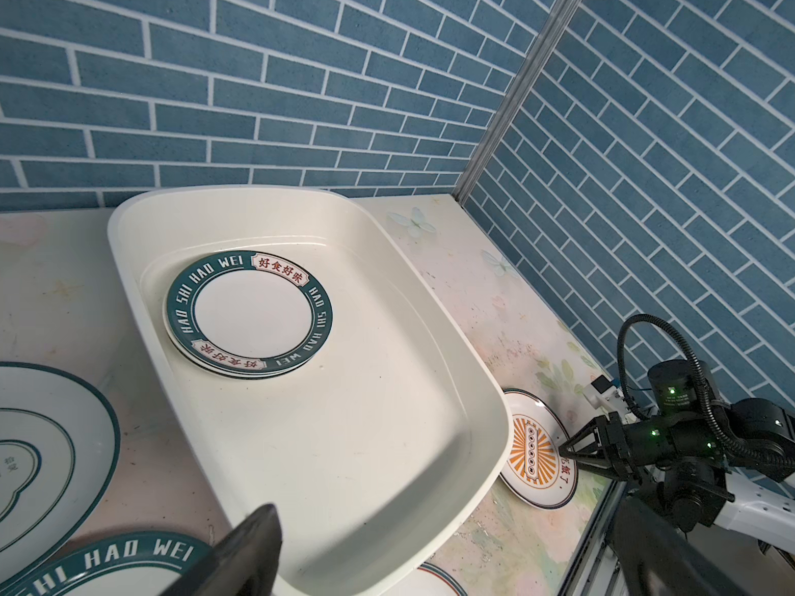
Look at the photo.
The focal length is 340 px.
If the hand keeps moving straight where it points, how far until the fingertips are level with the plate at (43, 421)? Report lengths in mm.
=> 174 mm along the approach axis.
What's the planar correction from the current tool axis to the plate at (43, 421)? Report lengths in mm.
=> You'd move 351 mm to the left and 120 mm down.
